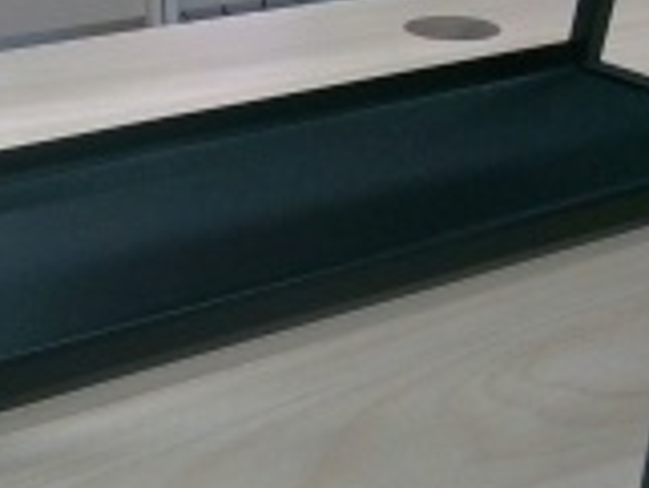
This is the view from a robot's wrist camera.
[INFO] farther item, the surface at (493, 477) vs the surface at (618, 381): surface at (618, 381)
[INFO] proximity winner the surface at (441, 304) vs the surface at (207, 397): surface at (207, 397)
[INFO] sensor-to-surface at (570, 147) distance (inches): 16.9
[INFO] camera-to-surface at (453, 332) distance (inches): 12.1
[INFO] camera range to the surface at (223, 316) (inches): 11.2
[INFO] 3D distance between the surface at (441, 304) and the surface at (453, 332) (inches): 0.7
